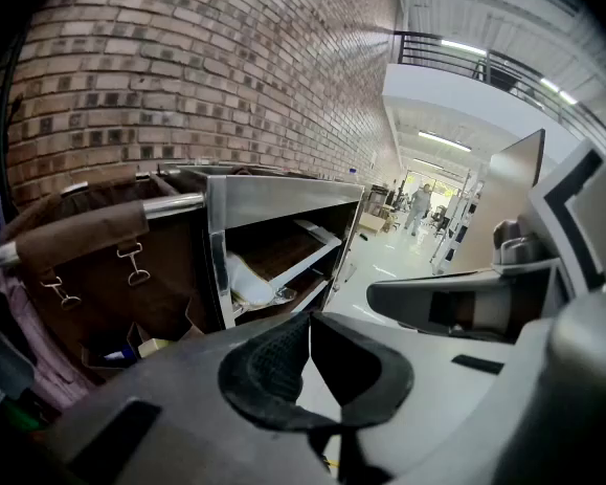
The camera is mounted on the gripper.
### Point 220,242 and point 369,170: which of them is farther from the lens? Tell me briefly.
Of point 220,242 and point 369,170, the more remote from the camera is point 369,170.

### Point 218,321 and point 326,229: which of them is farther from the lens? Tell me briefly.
Of point 218,321 and point 326,229, the more remote from the camera is point 326,229.

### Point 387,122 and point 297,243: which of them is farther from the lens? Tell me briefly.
Of point 387,122 and point 297,243, the more remote from the camera is point 387,122.

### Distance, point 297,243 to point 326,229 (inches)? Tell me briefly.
Taking depth into account, point 297,243 and point 326,229 are 11.1 inches apart.

